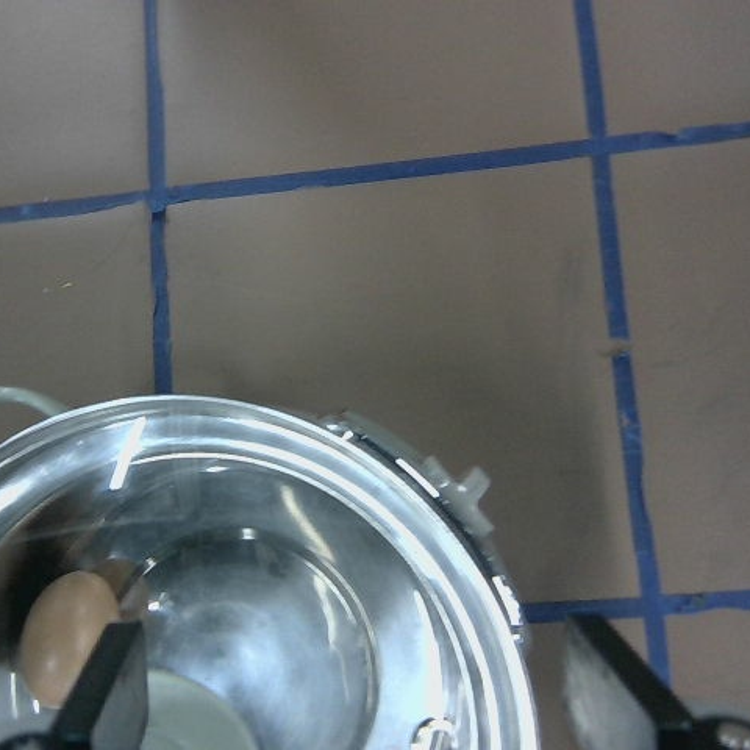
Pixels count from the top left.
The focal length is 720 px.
Input: How far forward of the tool tip is the tan egg seen at (67, 617), along the tool axis in centimeters? Roughly is fine. Spell it out.
Output: fifteen centimetres
Input: Is the gripper currently to the right of the tan egg seen at (67, 617), so that it must move left?
Output: yes
